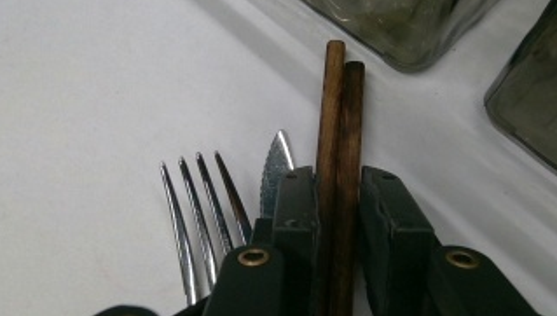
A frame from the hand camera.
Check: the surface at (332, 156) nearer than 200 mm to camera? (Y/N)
Y
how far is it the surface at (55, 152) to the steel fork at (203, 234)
64 mm
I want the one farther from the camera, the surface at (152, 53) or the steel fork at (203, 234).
the surface at (152, 53)
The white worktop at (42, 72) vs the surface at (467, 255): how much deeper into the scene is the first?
87 mm
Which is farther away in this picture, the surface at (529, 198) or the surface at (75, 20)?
the surface at (75, 20)
